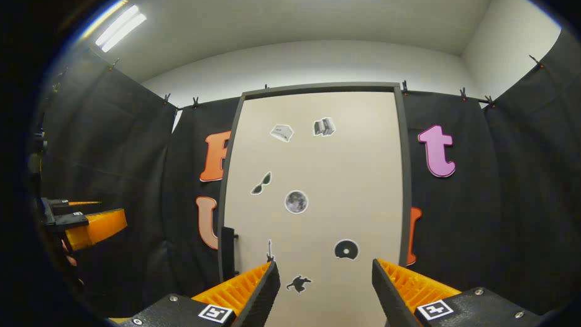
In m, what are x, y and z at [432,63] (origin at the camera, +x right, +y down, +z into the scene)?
(1.434, -1.256, 1.464)

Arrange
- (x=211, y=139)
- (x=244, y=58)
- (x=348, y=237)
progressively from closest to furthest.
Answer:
(x=348, y=237), (x=211, y=139), (x=244, y=58)

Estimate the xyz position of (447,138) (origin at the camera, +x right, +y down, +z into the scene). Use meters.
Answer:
(0.782, -0.155, 0.769)

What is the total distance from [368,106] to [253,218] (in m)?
0.376

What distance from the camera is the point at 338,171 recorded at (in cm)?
38.1

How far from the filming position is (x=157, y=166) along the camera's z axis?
973 millimetres

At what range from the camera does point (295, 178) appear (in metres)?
0.408

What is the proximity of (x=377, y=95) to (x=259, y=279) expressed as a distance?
0.444 m

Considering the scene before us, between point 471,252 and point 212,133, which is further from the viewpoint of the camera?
point 212,133

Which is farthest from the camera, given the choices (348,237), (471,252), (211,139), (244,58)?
(244,58)

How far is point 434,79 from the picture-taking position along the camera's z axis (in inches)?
56.02

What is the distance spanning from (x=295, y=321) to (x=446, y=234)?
0.827 metres

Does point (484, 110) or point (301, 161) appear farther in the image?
point (484, 110)

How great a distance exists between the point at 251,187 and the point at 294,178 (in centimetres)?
10.5

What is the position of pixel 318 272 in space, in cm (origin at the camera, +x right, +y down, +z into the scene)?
(4.7, 24.6, 33.8)

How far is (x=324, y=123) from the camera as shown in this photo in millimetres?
419

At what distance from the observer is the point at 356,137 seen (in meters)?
0.387

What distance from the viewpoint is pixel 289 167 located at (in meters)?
0.419

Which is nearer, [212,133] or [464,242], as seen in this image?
[464,242]

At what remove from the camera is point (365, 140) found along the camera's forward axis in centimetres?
37.9

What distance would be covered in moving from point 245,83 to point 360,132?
1.926 m

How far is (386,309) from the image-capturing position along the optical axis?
0.079m

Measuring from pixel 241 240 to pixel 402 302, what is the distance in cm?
40.0
